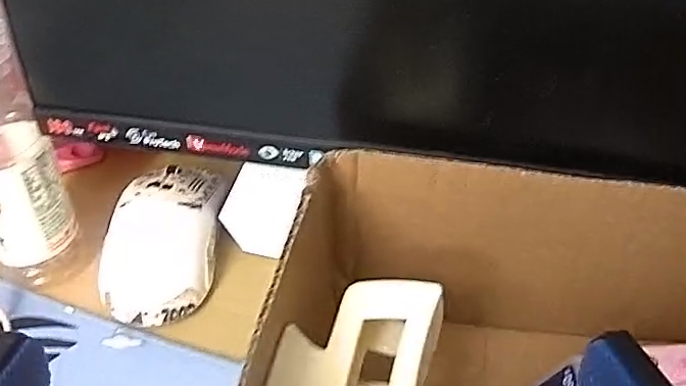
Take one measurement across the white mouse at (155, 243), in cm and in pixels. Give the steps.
Real size ≈ 6.0 cm
Endpoints: (105, 237), (214, 252)
Apparent size = √((214 - 105)² + (252 - 237)²) = 110 px
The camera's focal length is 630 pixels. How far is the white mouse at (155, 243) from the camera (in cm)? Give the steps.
Distance from the camera = focal length × real size / apparent size = 630 × 6.0 / 110 = 34.4 cm
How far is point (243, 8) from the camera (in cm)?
23.5
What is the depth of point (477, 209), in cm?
25.5
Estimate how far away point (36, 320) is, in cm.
31.4
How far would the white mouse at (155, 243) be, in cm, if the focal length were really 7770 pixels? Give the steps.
Distance from the camera = focal length × real size / apparent size = 7770 × 6.0 / 110 = 423.8 cm
